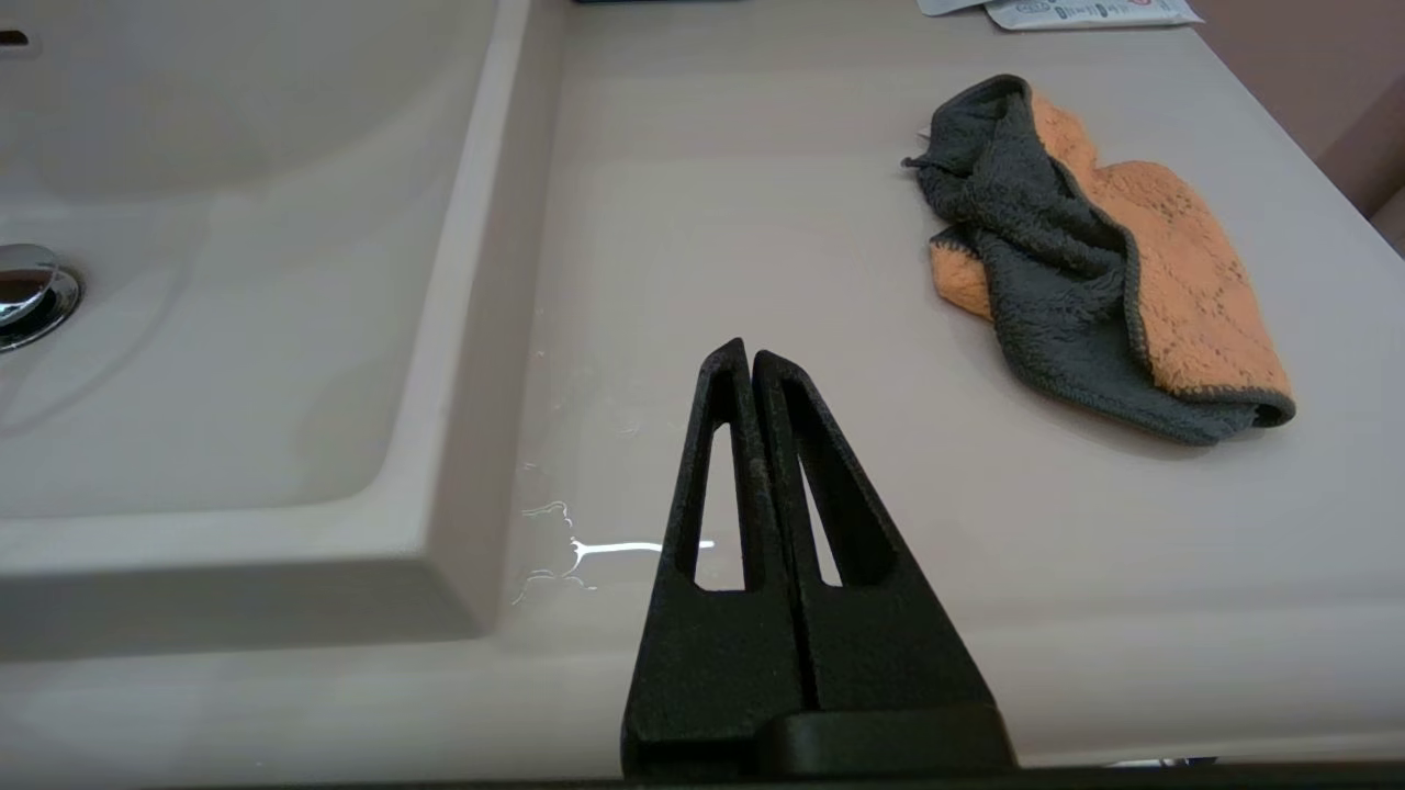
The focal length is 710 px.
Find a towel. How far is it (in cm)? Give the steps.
Position in the image: (1085, 256)
Opposite edges: (941, 107), (1242, 430)
Size in pixels = sqrt((1242 - 941)^2 + (430 - 107)^2) = 442 px
Real size: about 17.5 cm
Distance from the camera = focal length * real size / size in pixels = 710 * 17.5 / 442 = 28.1 cm
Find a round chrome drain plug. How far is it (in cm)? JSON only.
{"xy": [41, 289], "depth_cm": 37.0}
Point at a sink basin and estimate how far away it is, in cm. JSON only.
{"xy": [260, 144], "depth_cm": 38.7}
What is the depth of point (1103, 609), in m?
0.224
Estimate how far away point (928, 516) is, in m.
0.242
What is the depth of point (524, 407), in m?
0.267
